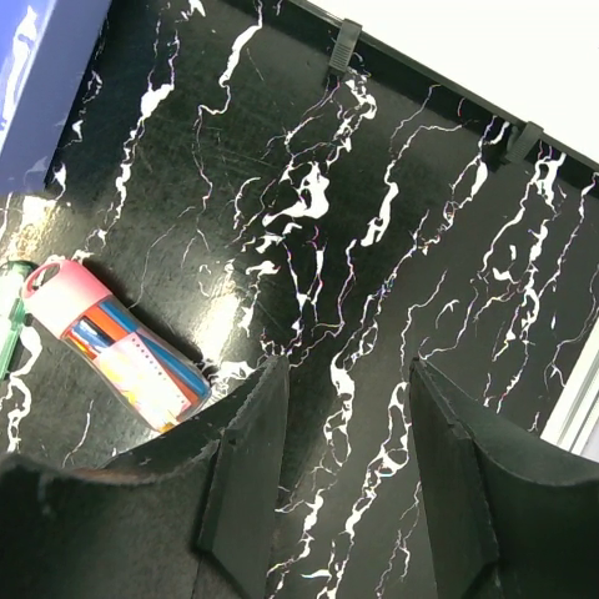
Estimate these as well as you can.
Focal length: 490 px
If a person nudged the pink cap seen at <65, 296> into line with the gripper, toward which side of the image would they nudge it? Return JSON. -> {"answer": "right"}
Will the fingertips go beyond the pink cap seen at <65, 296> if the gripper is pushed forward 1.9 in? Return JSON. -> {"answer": false}
